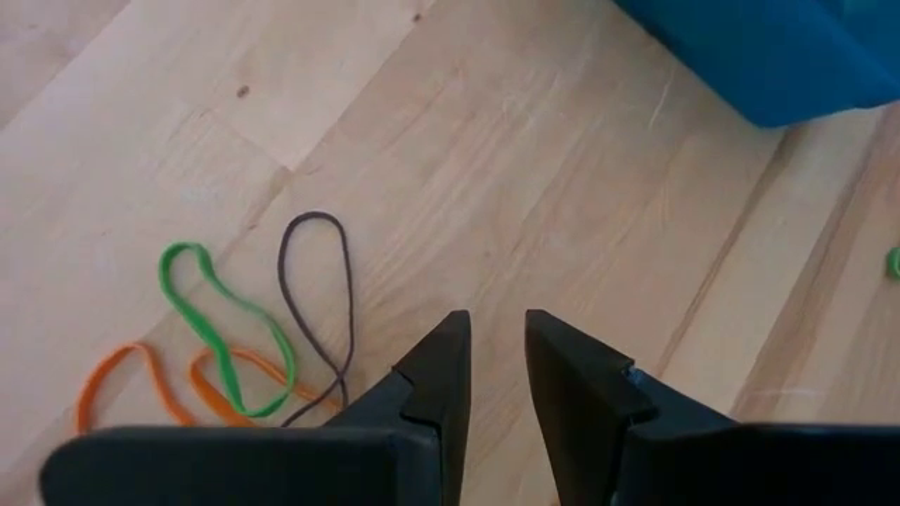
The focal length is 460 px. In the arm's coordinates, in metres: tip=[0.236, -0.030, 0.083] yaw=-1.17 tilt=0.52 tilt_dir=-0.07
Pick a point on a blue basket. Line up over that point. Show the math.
Blue basket: at (795, 56)
Where the gripper would land: (424, 325)
Gap right in the picture ≈ 0.151 m
Gap up in the picture ≈ 0.115 m
Picture right, in the arm's axes = (cos(yaw), sin(yaw)) = (cos(-1.17), sin(-1.17)) = (0.390, -0.921)
Picture up, in the arm's axes = (-sin(yaw), cos(yaw)) = (0.921, 0.390)
Move = gap right × picture right + gap up × picture up = 0.151 × (0.390, -0.921) + 0.115 × (0.921, 0.390) = (0.165, -0.094) m
New position = tip + move = (0.236, -0.030) + (0.165, -0.094) = (0.401, -0.124) m
Distance to move = √(0.165² + (-0.094)²) = 0.190 m
Already lined up (within 0.02 m)? 0.190 ≥ 0.02, so no
